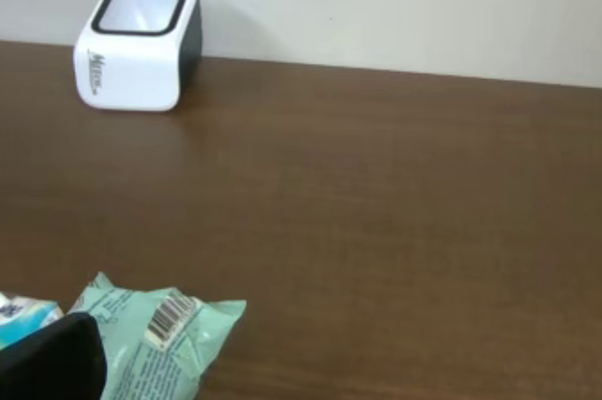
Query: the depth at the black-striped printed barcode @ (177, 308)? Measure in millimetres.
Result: about 270 mm
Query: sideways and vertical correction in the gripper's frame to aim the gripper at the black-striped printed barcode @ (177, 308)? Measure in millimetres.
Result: 97 mm to the left and 115 mm down
